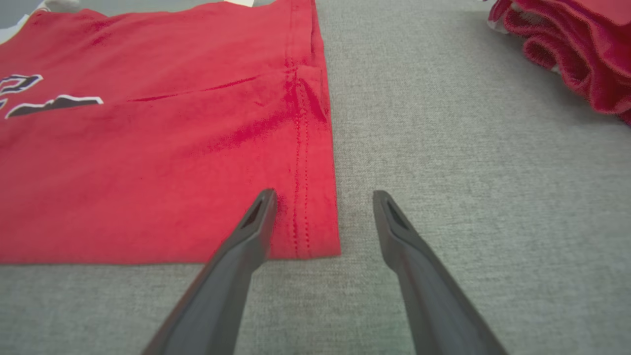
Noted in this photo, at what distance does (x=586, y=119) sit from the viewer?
0.463ft

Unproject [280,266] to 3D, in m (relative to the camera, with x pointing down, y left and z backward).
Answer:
(0.040, 0.015, -0.105)

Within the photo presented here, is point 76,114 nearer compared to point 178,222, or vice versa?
point 178,222

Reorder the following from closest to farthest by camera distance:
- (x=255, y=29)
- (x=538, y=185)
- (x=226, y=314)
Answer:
1. (x=226, y=314)
2. (x=538, y=185)
3. (x=255, y=29)

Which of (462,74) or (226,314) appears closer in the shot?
(226,314)

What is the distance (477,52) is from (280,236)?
0.636ft

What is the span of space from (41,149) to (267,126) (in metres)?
0.134

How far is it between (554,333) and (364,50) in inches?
7.45

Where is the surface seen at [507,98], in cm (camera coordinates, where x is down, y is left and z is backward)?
(-4.9, -12.2, -15.0)

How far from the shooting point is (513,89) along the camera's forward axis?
0.506 ft

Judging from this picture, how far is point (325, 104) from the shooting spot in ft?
0.460

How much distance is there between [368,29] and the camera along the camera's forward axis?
197mm

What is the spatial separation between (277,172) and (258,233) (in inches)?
1.77

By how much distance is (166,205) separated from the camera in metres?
0.117

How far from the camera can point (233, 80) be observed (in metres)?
0.153

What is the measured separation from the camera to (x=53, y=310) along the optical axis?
100 mm

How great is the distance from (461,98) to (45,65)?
31.7 centimetres

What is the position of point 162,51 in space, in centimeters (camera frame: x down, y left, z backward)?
(-9.5, 11.6, -18.2)

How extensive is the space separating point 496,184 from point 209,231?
0.462 ft

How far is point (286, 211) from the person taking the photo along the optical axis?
4.39 inches

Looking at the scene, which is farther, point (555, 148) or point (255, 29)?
point (255, 29)

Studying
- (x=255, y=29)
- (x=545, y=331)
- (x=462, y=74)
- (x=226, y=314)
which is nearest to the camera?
(x=226, y=314)

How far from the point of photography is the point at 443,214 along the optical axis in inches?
4.48
